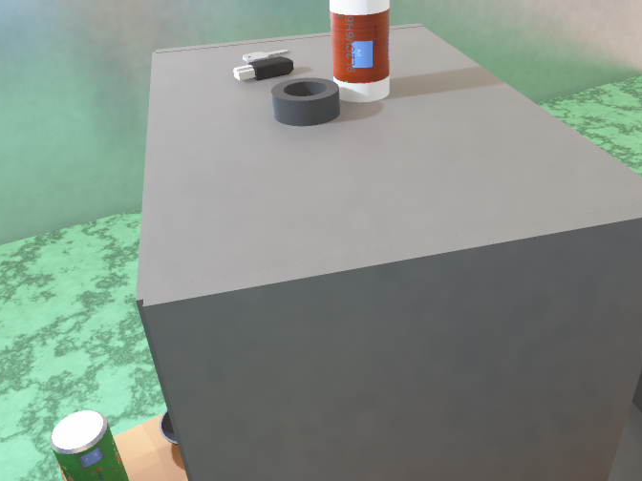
Could you work out the distance between the plug at pixel (265, 69) and pixel (600, 221)? [metres]
I'd say 0.321 m.
the depth at the plug at pixel (265, 69)? [metres]
Roughly 0.528 m from the viewpoint.
Distance of pixel (110, 407) from the lens? [metres]
2.217 m or so.
